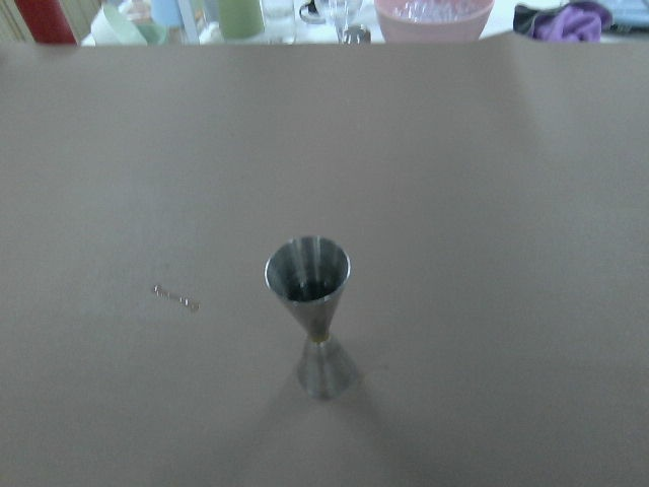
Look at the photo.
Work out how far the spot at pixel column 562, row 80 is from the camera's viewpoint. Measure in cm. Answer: 57.6
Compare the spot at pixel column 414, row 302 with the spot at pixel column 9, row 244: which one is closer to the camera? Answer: spot at pixel column 414, row 302
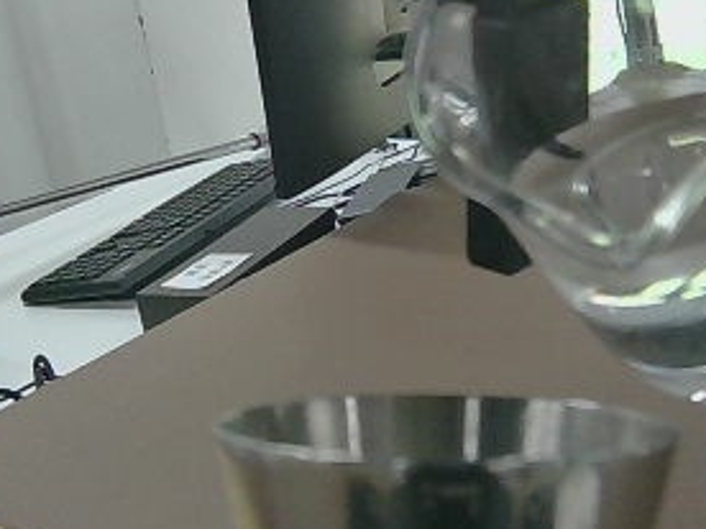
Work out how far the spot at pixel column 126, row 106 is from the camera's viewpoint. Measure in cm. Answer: 254.8
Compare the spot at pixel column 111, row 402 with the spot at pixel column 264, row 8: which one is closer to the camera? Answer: spot at pixel column 111, row 402
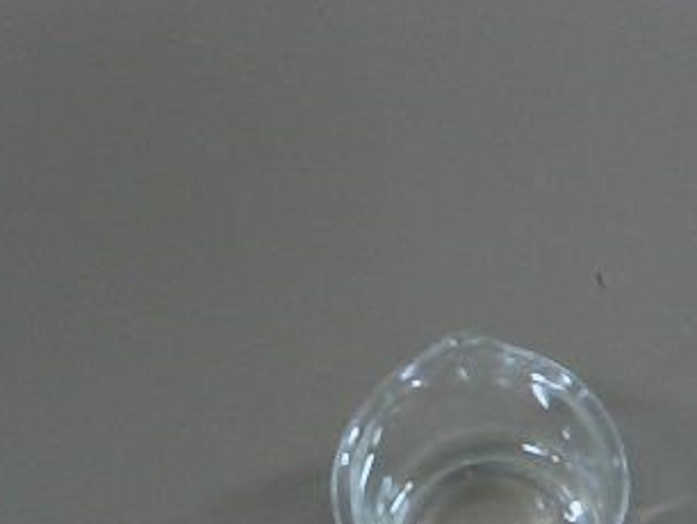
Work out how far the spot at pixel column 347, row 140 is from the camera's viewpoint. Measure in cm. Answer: 29.5
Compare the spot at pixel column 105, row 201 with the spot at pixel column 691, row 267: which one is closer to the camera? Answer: spot at pixel column 691, row 267
